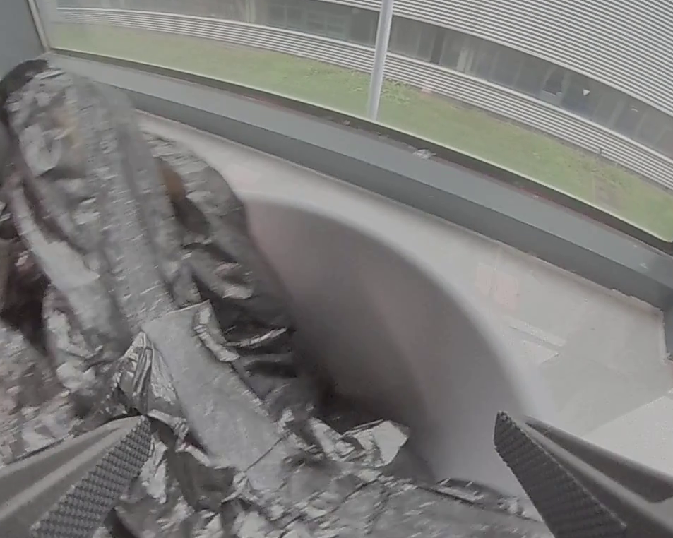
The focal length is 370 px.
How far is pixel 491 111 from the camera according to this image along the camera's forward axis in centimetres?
43.4

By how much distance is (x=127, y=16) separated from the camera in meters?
0.533

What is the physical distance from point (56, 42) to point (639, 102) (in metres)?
1.147

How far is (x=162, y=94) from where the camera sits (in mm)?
549

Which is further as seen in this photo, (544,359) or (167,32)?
(167,32)

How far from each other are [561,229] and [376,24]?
0.356 meters

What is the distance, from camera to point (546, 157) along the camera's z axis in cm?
44.3

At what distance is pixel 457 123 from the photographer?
0.466 m

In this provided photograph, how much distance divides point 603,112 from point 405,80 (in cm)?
26.1

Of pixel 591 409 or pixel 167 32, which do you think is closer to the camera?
pixel 591 409

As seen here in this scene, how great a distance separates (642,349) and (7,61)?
133.0 centimetres

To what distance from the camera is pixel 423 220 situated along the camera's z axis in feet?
1.565

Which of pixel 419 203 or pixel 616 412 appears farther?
pixel 419 203

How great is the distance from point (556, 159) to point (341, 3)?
355mm

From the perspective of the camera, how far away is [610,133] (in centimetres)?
37.9

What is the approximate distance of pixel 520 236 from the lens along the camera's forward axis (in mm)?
444

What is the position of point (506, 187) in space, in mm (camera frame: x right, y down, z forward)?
(234, -108, 469)

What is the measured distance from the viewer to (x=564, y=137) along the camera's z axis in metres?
0.413

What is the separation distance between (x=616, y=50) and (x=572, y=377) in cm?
36.8

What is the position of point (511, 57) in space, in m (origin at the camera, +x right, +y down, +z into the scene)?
(0.215, -0.249, 0.373)

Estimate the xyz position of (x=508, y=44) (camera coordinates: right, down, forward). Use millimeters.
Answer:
(209, -261, 364)
